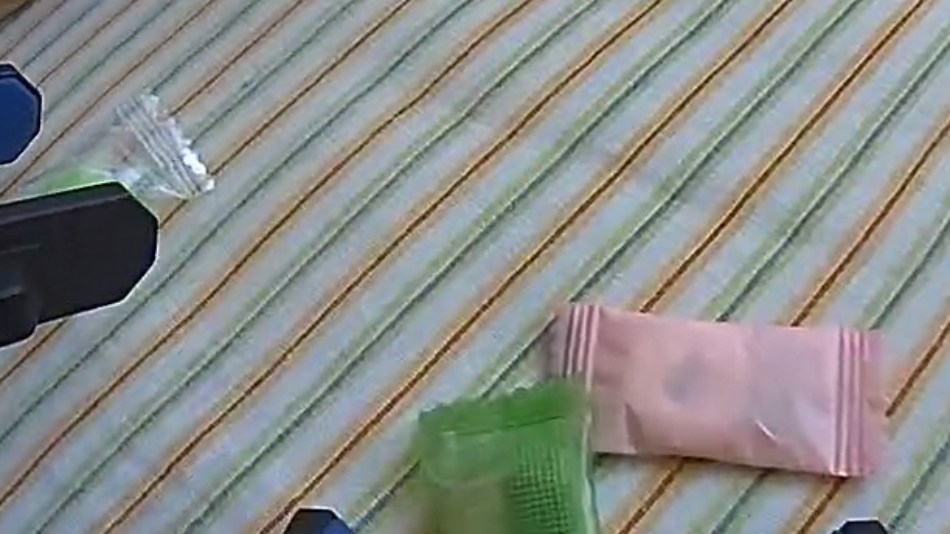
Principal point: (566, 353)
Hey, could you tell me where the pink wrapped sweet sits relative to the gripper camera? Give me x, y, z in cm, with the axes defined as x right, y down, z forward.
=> [2.0, 1.3, 13.1]
